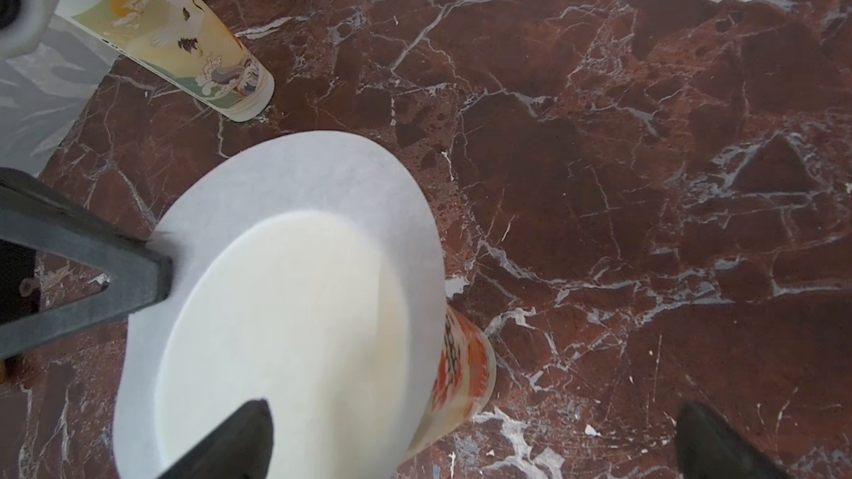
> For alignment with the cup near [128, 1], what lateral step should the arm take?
Left by 24.6cm
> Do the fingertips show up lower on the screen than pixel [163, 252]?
Yes
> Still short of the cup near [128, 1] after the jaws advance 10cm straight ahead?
Yes
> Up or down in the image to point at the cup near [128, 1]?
Up
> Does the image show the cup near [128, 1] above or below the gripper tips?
Above
